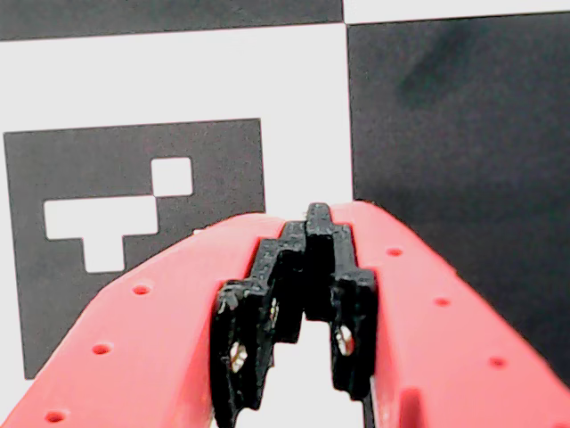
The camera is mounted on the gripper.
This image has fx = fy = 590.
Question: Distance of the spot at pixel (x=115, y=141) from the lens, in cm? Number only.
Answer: 7

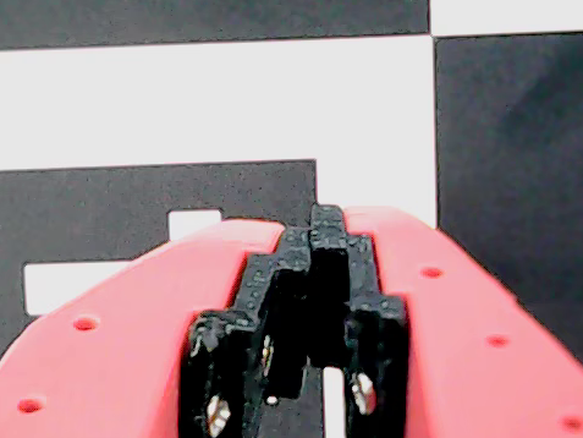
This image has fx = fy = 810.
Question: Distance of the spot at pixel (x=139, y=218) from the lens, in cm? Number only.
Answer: 7

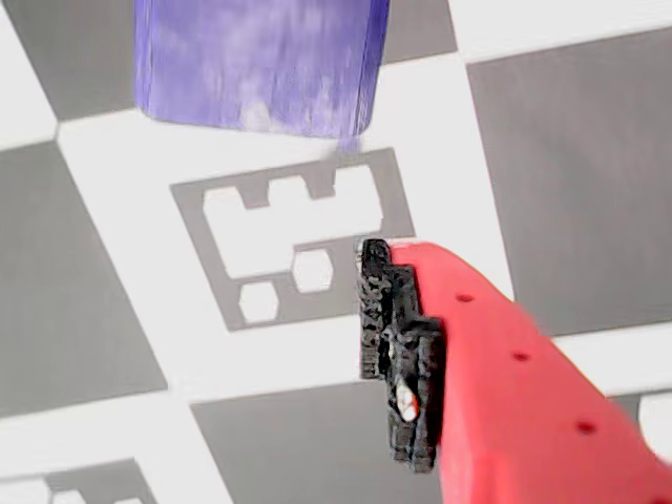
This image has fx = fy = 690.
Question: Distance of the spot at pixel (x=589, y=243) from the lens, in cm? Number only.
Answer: 8

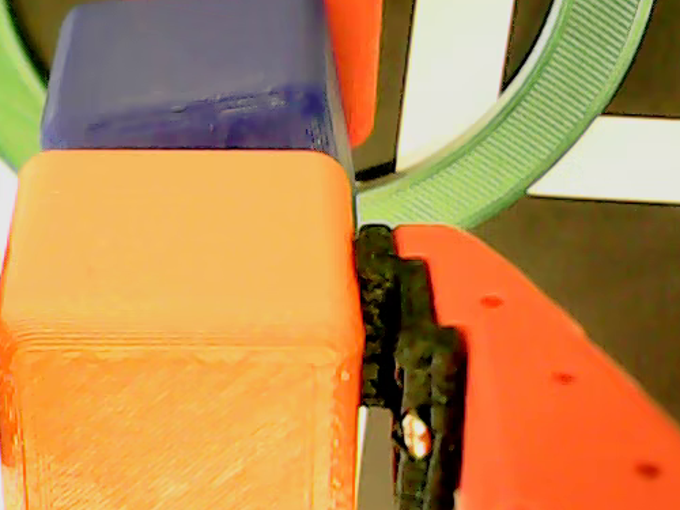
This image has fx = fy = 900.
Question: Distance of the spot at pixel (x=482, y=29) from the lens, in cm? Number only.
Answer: 12

